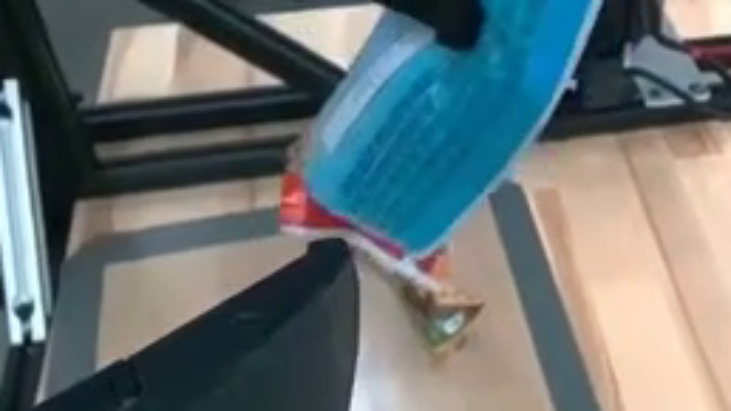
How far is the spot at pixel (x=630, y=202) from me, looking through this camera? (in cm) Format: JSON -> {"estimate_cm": 60.7}
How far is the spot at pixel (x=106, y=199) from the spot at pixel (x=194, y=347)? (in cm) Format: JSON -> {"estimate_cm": 60.0}
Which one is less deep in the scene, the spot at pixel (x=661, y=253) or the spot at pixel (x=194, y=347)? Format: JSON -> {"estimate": "spot at pixel (x=194, y=347)"}
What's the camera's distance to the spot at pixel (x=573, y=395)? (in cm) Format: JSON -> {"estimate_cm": 51.5}
